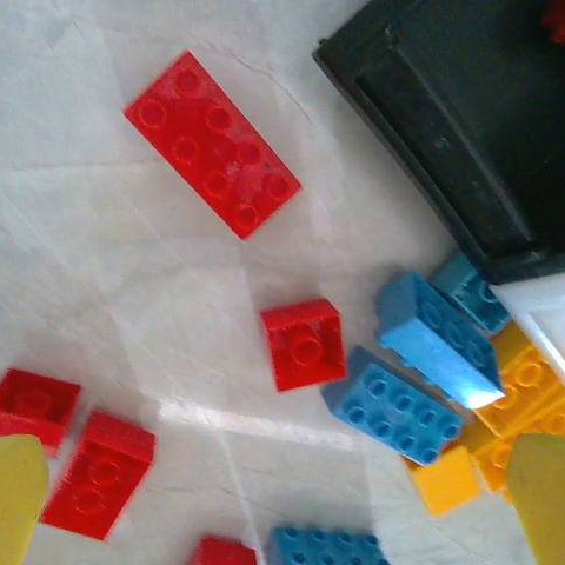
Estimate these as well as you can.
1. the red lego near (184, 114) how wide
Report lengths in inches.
Probably around 1.2 in.
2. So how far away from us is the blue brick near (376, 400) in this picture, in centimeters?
The blue brick near (376, 400) sits about 21.4 cm away.
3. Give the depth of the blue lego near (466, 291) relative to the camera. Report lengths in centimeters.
Somewhere near 20.3 cm.
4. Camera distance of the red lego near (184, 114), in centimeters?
It's about 16.3 cm away.
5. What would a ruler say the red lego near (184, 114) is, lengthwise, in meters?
Looks like 0.062 m.
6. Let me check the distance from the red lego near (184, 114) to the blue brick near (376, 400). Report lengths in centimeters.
The distance is about 14.8 cm.
